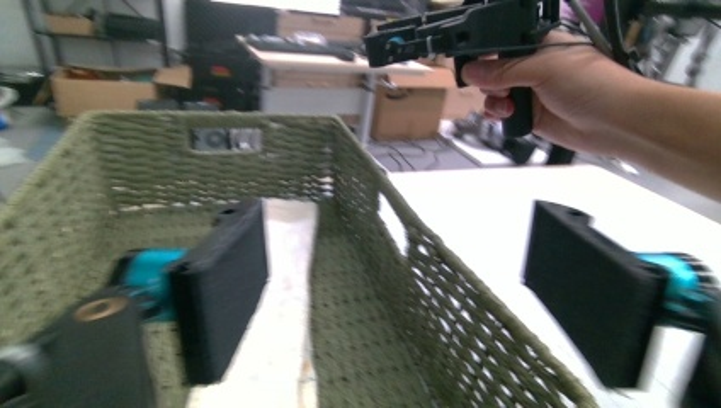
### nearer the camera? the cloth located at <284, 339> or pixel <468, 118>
The cloth located at <284, 339>.

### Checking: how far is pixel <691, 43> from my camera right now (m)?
2.941 m.

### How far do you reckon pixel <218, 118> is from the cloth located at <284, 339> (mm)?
251 mm.

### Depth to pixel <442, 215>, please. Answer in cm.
51.8 cm.

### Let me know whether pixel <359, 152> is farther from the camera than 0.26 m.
Yes.

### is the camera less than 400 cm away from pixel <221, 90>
Yes.

